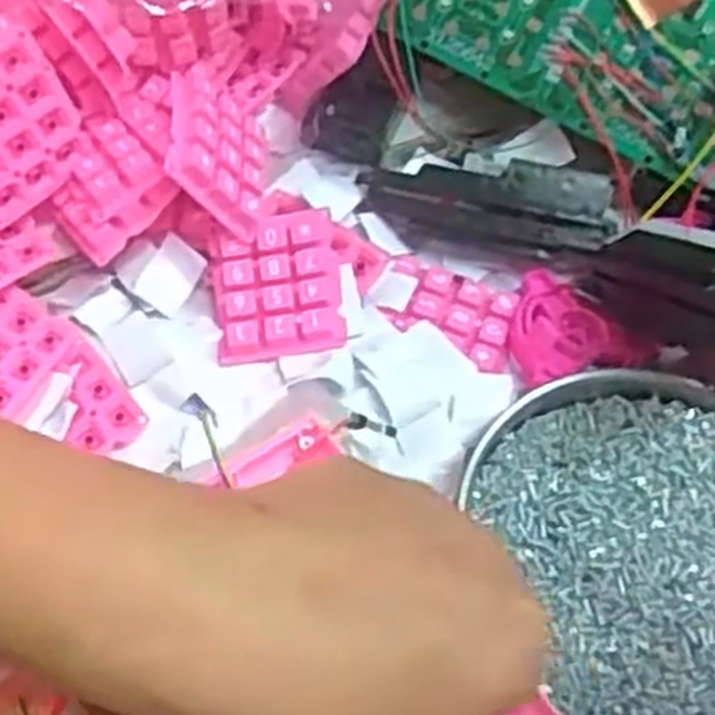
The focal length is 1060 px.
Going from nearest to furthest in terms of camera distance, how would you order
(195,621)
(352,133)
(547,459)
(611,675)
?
(195,621), (611,675), (547,459), (352,133)

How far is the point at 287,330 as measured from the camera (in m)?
0.406

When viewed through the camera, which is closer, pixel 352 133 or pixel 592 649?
pixel 592 649

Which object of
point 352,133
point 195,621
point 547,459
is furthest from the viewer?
point 352,133

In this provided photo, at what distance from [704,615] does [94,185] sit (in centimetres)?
26.2

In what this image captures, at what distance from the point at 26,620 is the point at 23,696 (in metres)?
0.119

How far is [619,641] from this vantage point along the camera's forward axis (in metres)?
0.363

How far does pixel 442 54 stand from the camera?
1.473 ft

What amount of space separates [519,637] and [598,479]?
0.482ft

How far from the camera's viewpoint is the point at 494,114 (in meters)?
0.484

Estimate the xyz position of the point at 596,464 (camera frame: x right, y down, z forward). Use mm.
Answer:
(85, 39, 397)

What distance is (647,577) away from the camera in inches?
14.76

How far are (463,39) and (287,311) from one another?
13.9cm

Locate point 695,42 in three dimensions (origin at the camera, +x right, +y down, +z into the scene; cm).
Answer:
(13.0, -12.3, 42.9)

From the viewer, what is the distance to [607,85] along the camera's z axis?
0.435 m

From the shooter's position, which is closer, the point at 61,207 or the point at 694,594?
the point at 694,594

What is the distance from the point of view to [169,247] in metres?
0.420

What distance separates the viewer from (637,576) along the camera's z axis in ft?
1.231

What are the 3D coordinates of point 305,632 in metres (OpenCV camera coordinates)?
(-0.012, 0.059, 0.228)

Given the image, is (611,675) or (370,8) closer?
(611,675)

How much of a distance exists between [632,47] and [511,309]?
0.113 meters

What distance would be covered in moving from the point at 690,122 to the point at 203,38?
19.8cm

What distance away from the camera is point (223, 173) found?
0.395m
